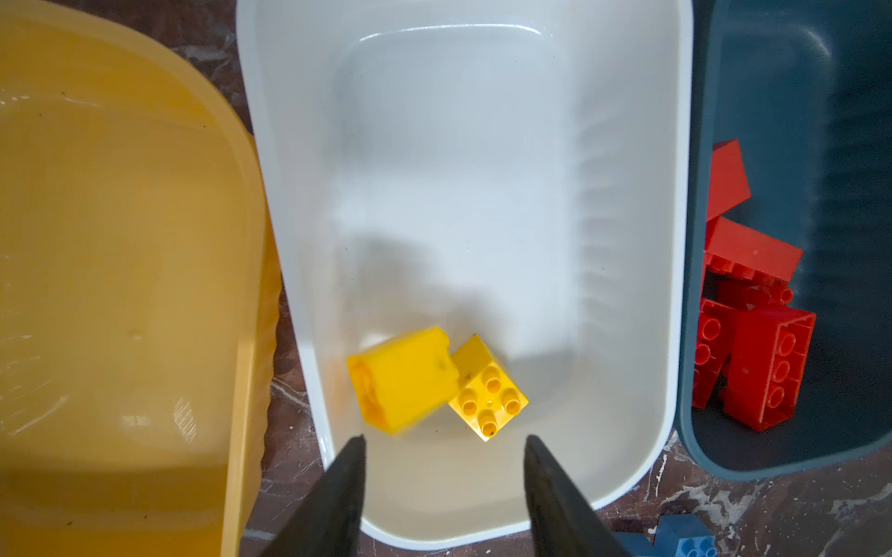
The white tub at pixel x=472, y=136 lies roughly 14.8 centimetres from the fingertips.
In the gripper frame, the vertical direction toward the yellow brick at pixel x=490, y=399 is down.
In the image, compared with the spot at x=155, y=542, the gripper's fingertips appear higher.
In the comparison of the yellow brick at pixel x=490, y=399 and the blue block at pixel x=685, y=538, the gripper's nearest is the yellow brick.
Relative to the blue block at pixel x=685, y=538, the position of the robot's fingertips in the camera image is higher.
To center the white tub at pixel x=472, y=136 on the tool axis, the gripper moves 1.8 centimetres right and 7.6 centimetres up.
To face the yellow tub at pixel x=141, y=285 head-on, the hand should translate 15.6 centimetres left and 1.2 centimetres up.
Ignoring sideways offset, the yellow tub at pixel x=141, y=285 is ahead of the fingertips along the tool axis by 8.4 centimetres.
